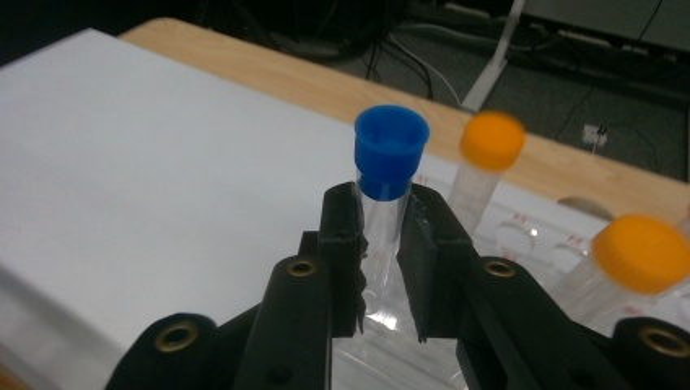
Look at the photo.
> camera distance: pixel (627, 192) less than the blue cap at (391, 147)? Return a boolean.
False
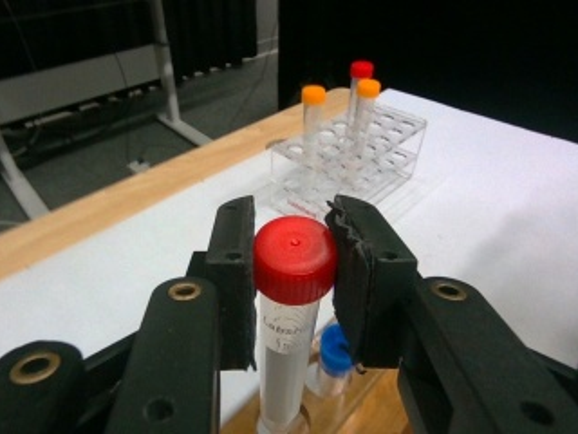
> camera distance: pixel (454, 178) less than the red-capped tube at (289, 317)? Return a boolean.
False
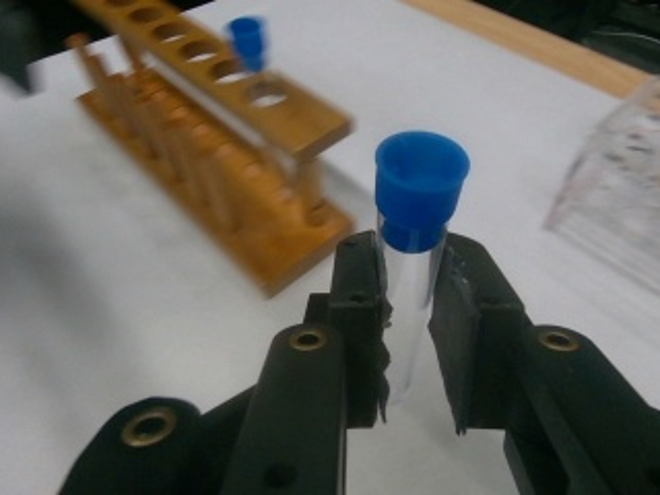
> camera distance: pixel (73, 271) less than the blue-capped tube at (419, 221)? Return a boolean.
False
